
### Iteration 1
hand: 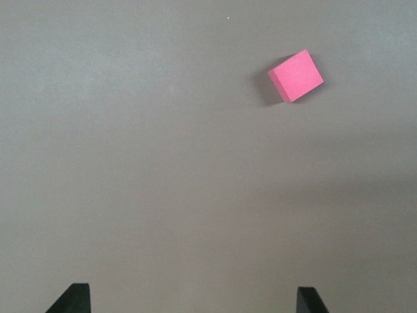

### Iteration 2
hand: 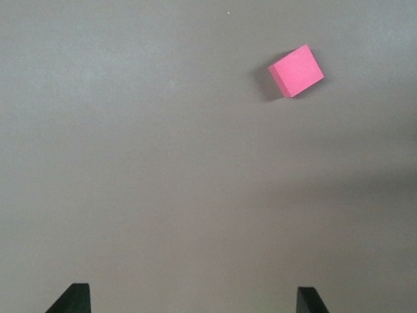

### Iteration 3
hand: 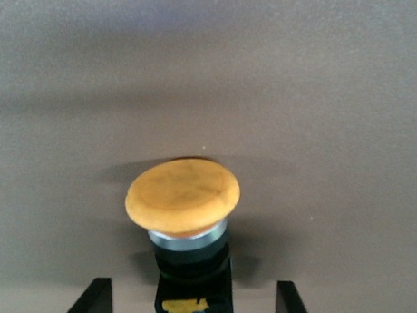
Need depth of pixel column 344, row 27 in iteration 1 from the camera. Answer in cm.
~59 cm.
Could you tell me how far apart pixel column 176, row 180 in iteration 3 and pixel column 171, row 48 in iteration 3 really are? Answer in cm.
~4 cm.
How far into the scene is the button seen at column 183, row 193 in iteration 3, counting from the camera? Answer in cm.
~11 cm.
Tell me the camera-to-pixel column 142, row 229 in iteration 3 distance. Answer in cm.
~15 cm.
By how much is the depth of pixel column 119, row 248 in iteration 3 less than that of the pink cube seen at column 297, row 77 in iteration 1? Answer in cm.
40 cm.
